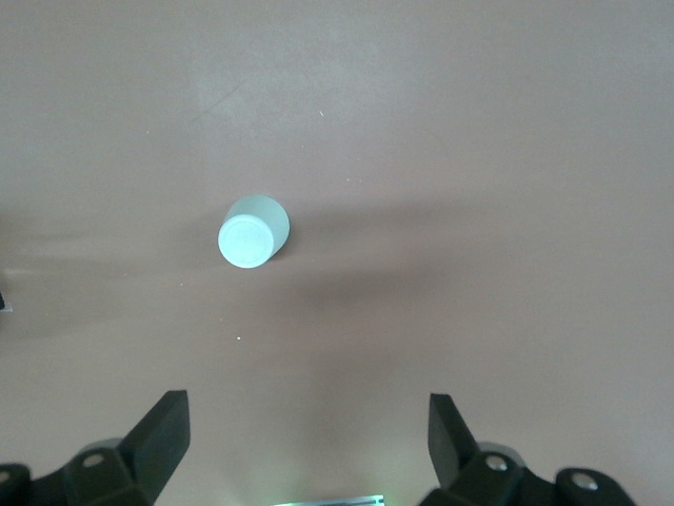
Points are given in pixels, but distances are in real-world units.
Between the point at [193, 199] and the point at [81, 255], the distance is 6.2 inches.
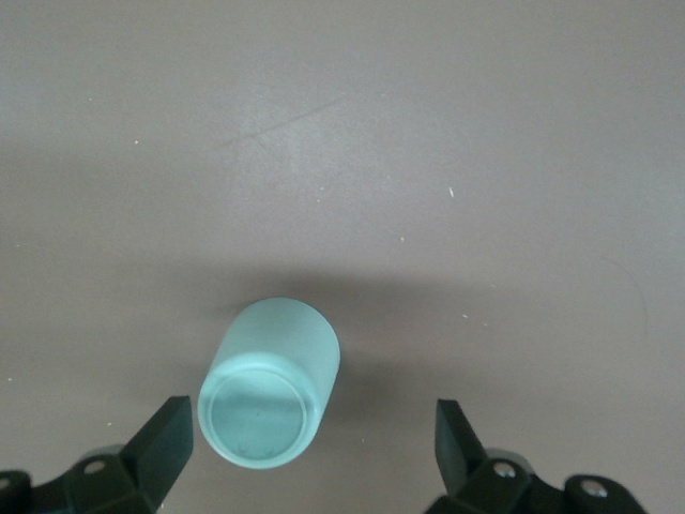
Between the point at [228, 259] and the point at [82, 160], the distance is 4.3 inches.
